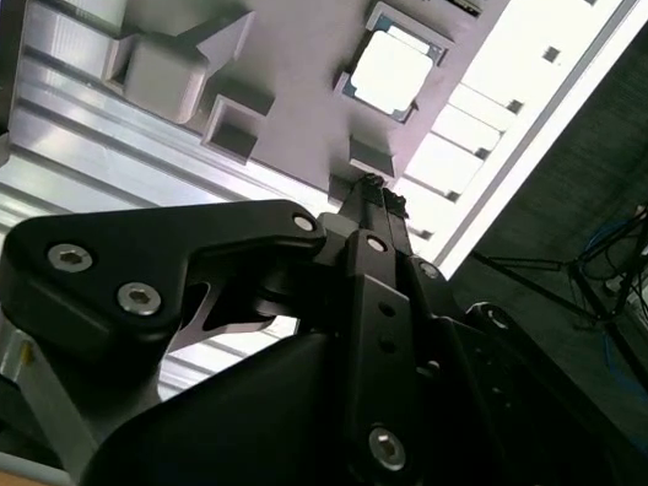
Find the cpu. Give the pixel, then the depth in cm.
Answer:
(393, 73), 31.3 cm

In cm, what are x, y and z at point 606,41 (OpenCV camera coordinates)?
(18.7, -13.3, 31.5)

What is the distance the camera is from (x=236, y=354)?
0.48 metres

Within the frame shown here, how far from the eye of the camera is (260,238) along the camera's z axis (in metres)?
0.10

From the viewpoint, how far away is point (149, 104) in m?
0.21

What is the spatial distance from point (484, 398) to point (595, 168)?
1351 mm

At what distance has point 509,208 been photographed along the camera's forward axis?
130.0cm

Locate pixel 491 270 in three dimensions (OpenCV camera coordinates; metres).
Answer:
(0.481, 0.080, 1.389)

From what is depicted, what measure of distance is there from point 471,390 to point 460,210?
32.1cm

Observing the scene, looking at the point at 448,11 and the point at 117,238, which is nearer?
the point at 117,238

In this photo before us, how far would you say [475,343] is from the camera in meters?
0.10

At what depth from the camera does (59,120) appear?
0.36m

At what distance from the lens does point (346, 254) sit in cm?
11.7

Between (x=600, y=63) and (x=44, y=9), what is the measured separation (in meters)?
0.37

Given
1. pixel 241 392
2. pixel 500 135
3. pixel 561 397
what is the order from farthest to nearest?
pixel 500 135, pixel 561 397, pixel 241 392

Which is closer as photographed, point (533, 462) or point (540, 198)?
point (533, 462)

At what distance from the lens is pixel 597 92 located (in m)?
1.13

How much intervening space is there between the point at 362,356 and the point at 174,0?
310 mm
